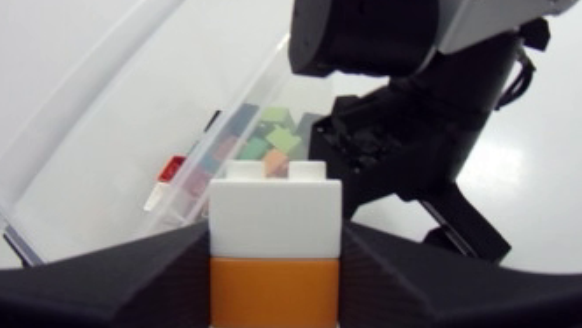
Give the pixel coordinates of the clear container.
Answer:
(88, 100)

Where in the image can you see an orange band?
[274,295]

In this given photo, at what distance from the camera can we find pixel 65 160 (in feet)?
0.98

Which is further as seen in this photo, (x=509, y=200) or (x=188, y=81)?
(x=188, y=81)

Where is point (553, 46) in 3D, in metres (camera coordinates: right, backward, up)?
(0.319, -0.389, 0.132)

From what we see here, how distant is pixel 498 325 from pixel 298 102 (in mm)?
261

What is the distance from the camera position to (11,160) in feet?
0.85

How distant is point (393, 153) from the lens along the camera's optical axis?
18.8 centimetres

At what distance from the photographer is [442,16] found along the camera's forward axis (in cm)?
15.5

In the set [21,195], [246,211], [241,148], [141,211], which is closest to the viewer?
[246,211]

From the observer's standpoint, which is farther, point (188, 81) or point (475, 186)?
point (188, 81)

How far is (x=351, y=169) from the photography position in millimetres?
186

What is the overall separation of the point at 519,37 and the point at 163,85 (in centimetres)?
31.6

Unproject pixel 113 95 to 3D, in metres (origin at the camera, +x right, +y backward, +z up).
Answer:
(-0.159, -0.327, 0.059)

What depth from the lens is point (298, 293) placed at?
0.09 meters

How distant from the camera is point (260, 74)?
0.722 ft

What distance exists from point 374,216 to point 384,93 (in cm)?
16.3

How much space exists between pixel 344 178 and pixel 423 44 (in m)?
0.07

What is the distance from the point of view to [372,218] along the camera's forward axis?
0.34m
